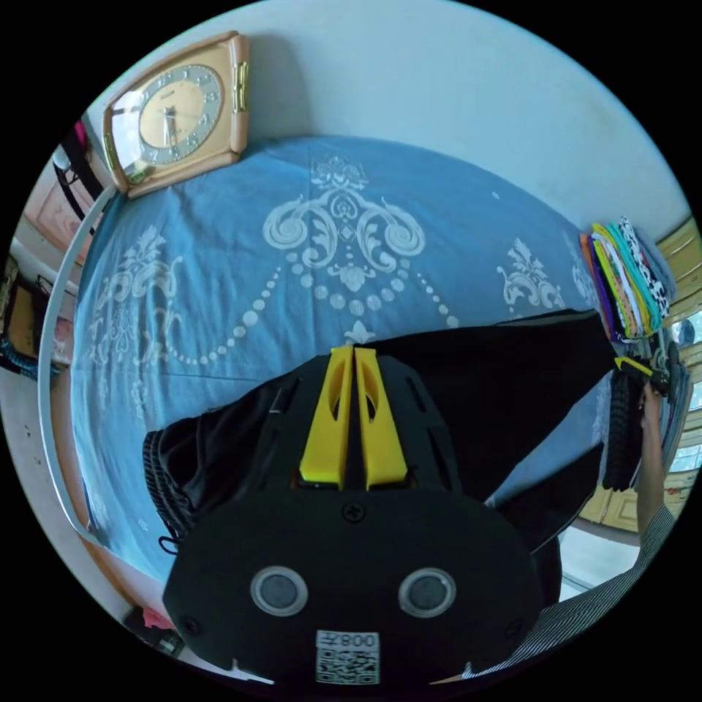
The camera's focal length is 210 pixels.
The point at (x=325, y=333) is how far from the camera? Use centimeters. 36.5 centimeters
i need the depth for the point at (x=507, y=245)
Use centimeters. 47.5 centimeters
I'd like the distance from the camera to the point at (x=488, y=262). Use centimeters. 44.7 centimeters
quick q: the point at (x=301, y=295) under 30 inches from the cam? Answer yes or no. yes
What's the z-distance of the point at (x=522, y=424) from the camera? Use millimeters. 368 millimeters
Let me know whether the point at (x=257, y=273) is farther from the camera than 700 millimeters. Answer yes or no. no
